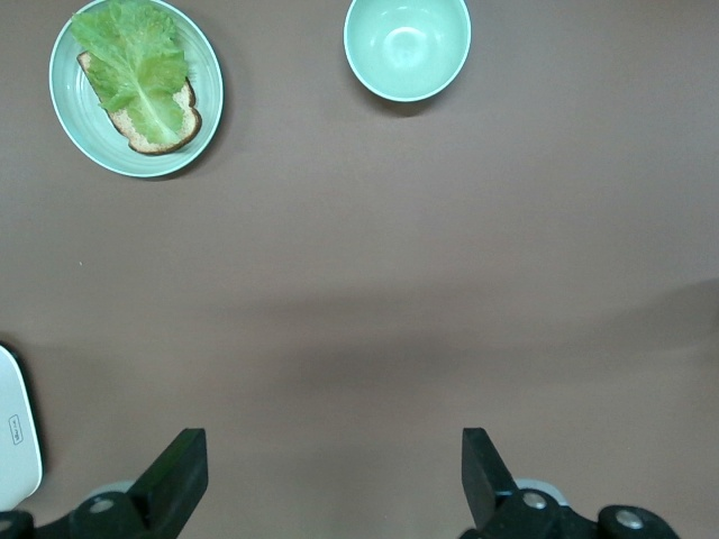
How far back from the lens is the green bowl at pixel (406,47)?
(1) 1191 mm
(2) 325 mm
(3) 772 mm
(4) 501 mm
4
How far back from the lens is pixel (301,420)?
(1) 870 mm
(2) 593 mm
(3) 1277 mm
2
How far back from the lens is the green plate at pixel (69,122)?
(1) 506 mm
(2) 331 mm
1
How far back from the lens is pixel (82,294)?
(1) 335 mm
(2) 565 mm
2
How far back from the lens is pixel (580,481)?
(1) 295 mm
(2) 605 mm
2
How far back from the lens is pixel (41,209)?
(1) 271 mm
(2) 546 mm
2
